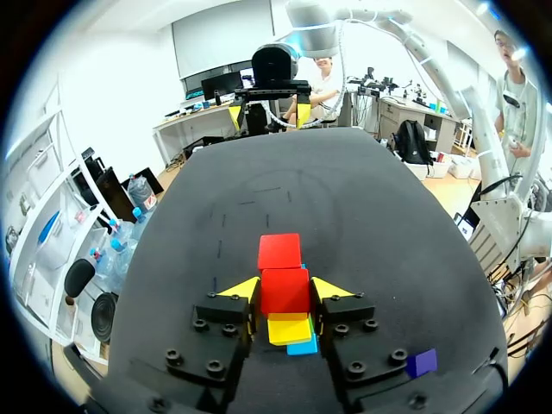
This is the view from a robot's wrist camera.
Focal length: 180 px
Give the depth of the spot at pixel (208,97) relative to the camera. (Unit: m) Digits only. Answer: 2.189
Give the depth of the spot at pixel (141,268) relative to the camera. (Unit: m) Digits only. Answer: 0.257
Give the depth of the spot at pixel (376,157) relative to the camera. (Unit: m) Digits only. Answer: 0.462
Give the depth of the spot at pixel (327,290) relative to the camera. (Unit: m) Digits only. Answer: 0.089
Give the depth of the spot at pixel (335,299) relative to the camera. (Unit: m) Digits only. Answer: 0.076
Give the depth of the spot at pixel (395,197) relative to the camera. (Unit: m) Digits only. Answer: 0.333
